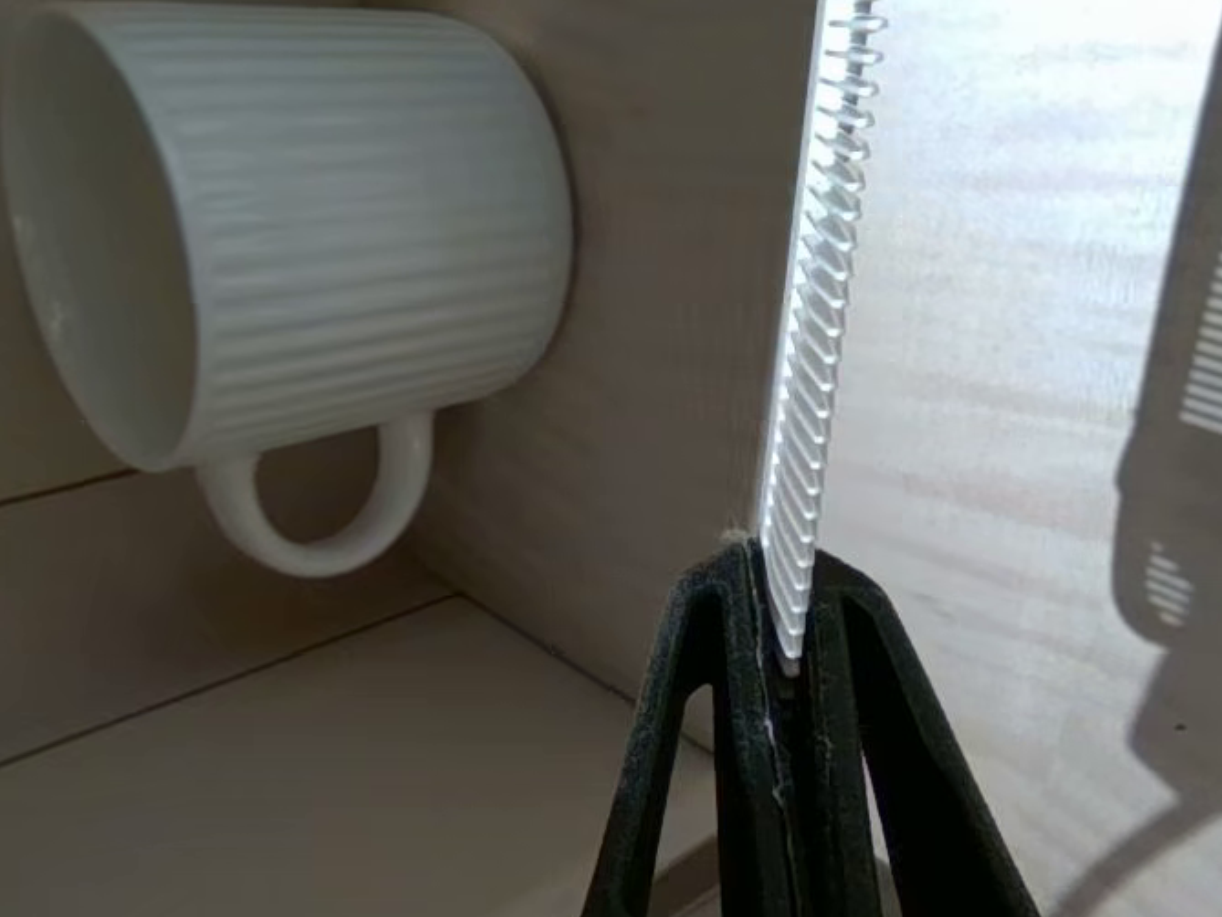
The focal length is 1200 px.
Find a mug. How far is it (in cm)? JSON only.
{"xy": [285, 227], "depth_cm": 22.7}
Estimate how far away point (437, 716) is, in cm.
30.9
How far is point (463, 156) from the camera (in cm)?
25.6
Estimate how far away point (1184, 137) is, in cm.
18.1
